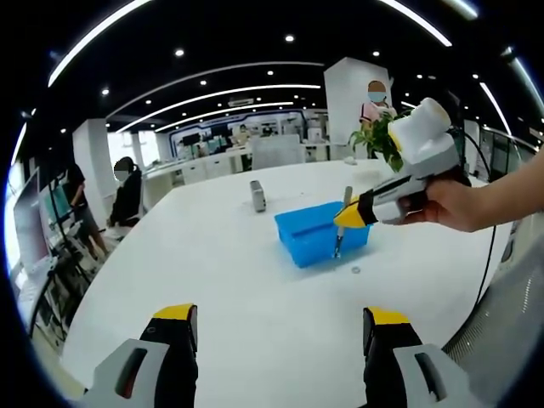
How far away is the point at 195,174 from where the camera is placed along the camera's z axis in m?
2.39

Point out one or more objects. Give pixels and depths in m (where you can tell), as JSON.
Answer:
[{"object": "container", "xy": [316, 237]}, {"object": "tweezers", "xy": [338, 239], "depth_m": 0.258}]

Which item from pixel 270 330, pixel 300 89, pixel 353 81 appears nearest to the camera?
pixel 270 330

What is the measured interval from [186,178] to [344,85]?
3124 millimetres

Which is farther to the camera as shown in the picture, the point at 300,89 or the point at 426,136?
the point at 300,89

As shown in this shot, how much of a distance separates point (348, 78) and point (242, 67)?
207.1 centimetres

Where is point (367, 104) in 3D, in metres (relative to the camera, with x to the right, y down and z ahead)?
(0.842, -1.138, 1.363)

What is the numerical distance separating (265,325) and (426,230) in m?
0.42

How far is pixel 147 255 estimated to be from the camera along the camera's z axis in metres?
0.38

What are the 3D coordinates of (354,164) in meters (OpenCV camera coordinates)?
(0.448, -0.349, 1.026)

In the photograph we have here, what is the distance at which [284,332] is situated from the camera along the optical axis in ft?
0.66

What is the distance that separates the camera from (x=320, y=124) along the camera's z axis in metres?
4.49

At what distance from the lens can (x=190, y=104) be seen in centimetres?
379.9

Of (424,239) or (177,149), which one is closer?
(424,239)

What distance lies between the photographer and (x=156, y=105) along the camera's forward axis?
9.699 feet

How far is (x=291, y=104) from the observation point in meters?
4.46

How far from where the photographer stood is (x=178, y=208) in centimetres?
66.4

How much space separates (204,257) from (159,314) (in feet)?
1.00
